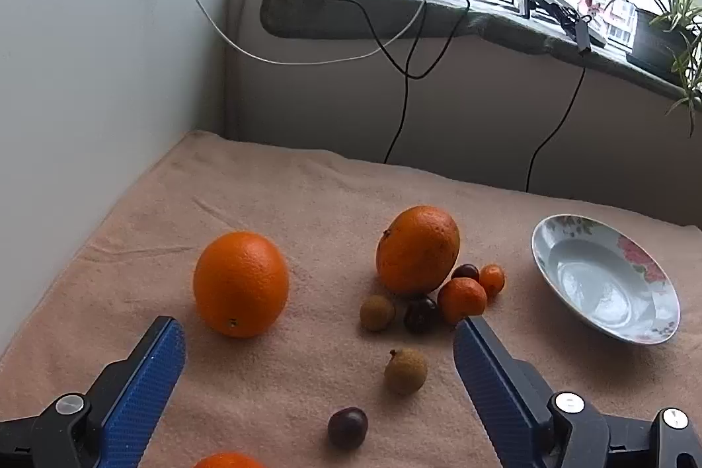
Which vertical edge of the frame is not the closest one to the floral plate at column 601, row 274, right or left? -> left
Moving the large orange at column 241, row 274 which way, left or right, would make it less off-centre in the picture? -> right
